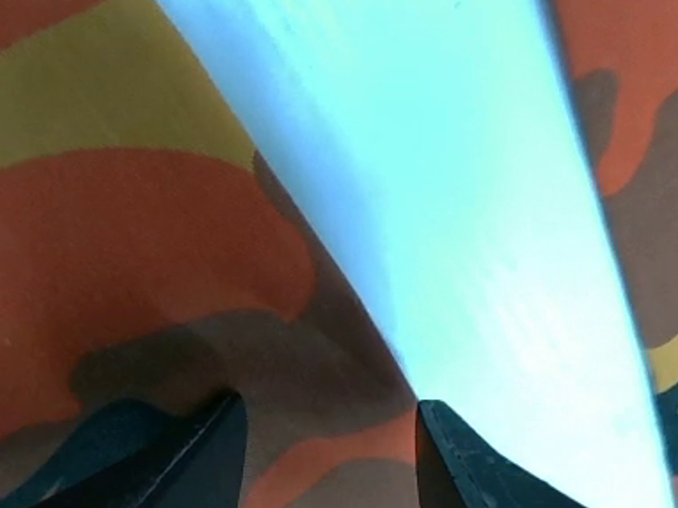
lateral delta fingertips to the trousers at [7, 251]
A rough figure will do.
=> Left 0.05 m
Give me the depth of the trousers at [7, 251]. A rough figure will do.
=> 0.12 m
